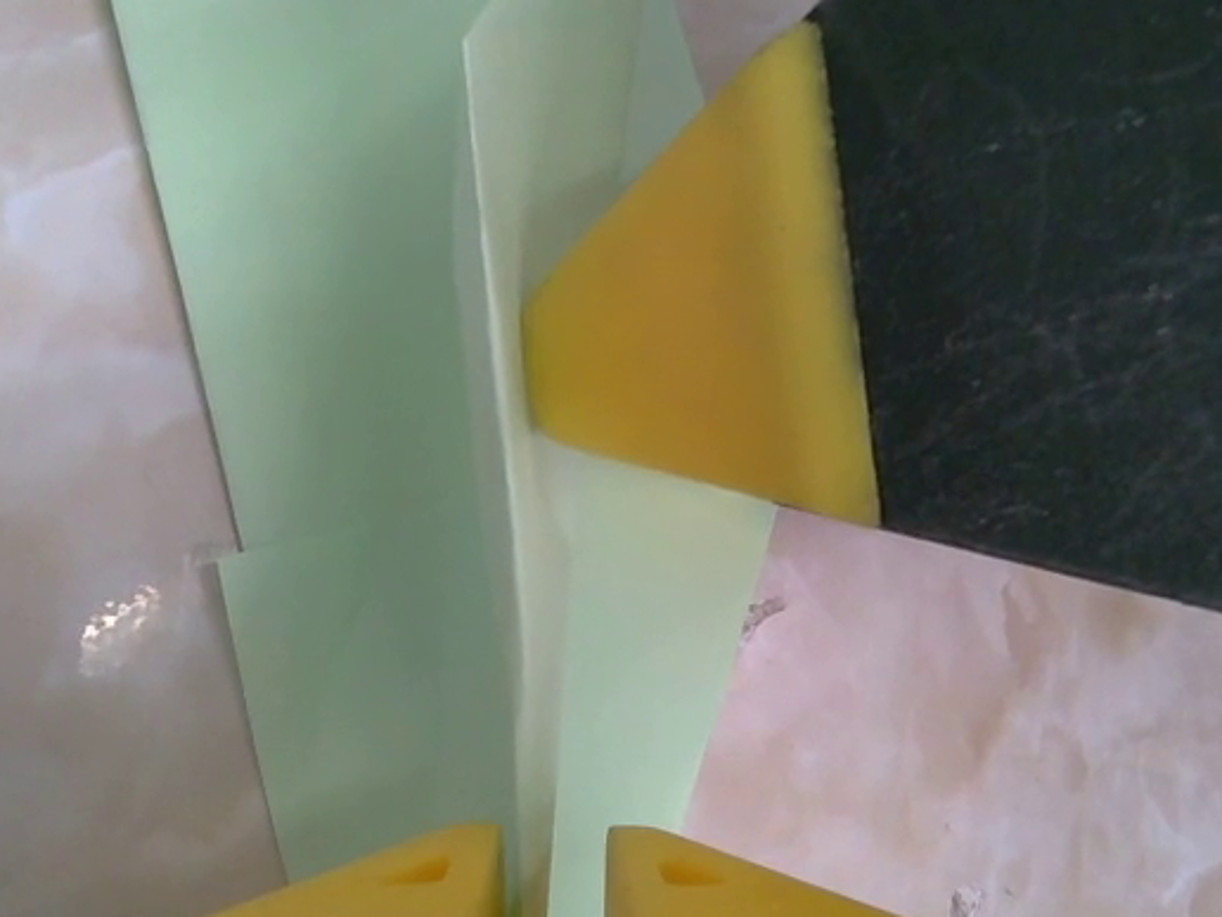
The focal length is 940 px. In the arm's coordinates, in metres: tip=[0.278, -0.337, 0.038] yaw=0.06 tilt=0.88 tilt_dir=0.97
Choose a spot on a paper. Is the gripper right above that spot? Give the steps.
Paper: pixel (354, 309)
Spot straight below the gripper: (442, 844)
Gap right in the image ~ -0.015 m
Gap up in the image ~ 0.064 m
Image right, in the arm's axes = (cos(yaw), sin(yaw)) = (cos(0.06), sin(0.06)) = (0.998, 0.060)
Image up, in the arm's axes = (-sin(yaw), cos(yaw)) = (-0.060, 0.998)
Move = gap right * image right + gap up * image up = -0.015 * (0.998, 0.060) + 0.064 * (-0.060, 0.998) = (-0.019, 0.063) m
New position = tip + move = (0.278, -0.337) + (-0.019, 0.063) = (0.259, -0.274) m
Distance to move = sqrt((-0.019)**2 + 0.063**2) = 0.066 m
Lined up (within 0.02 m)? 0.066 >= 0.02, so no
